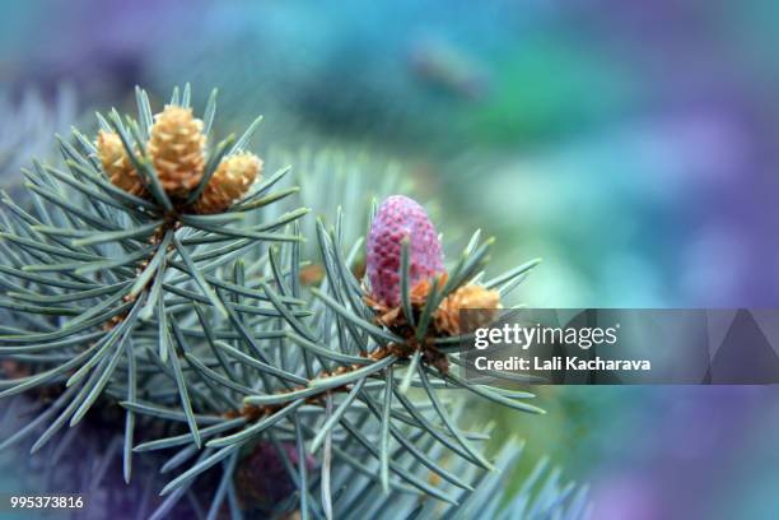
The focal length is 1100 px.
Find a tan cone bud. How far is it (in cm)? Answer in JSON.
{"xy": [177, 149], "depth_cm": 23.0}
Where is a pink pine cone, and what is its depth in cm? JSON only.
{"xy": [390, 247], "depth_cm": 24.4}
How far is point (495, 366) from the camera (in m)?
0.255
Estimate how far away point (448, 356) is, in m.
0.252
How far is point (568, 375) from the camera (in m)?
0.283
